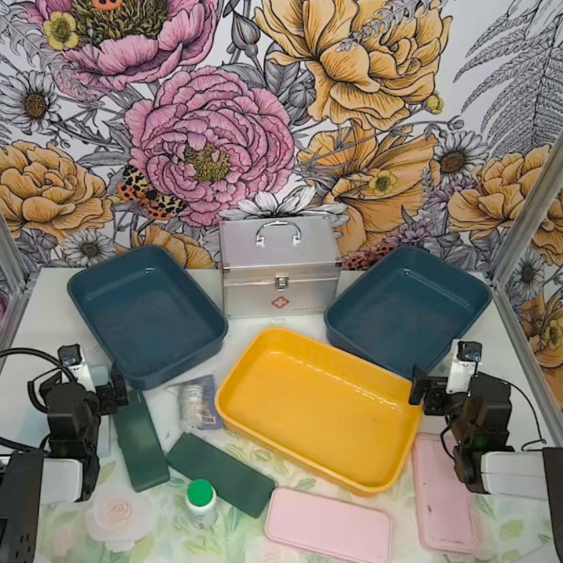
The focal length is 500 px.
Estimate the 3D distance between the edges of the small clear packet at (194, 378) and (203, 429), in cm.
11.2
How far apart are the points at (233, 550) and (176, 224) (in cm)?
70.0
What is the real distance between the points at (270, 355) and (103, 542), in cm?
46.9
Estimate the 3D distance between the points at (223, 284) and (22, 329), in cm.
47.4
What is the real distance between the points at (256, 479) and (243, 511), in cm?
5.9
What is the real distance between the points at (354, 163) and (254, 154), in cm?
20.9
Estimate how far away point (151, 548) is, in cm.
84.0
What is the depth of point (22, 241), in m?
1.201
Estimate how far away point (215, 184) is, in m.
1.085
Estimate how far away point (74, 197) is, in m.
1.107
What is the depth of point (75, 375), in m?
0.804
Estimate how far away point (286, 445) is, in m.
0.908
